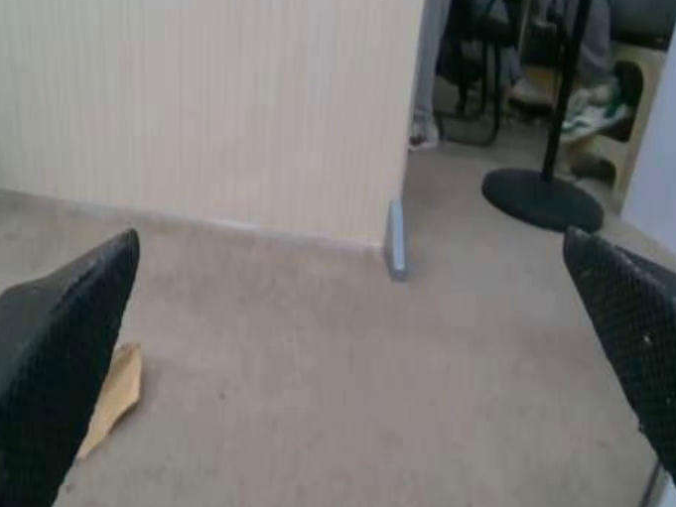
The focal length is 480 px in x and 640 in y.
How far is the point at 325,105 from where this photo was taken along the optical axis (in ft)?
3.847

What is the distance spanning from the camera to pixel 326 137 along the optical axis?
47.29 inches

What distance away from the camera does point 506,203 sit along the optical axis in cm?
162.6

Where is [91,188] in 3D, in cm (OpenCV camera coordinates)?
(-65.4, -13.0, 123.4)

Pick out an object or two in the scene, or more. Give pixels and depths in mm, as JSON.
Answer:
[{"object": "brown paper bag", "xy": [114, 393], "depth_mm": 721}]

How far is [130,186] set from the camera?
123.5cm

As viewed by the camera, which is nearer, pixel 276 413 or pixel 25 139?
pixel 276 413

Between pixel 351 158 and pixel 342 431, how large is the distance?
23.64 inches

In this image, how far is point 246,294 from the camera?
1.024 metres

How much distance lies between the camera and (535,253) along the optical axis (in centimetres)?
141.7

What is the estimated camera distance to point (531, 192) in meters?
1.735

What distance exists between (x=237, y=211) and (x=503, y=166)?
1.290m

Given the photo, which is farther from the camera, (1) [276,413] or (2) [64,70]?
(2) [64,70]

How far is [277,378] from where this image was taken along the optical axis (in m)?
0.837

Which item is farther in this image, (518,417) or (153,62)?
(153,62)

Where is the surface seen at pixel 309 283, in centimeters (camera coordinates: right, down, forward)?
(-6.8, 5.0, 109.2)

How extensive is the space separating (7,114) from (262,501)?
103.6 centimetres

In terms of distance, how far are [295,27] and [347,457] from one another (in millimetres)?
739
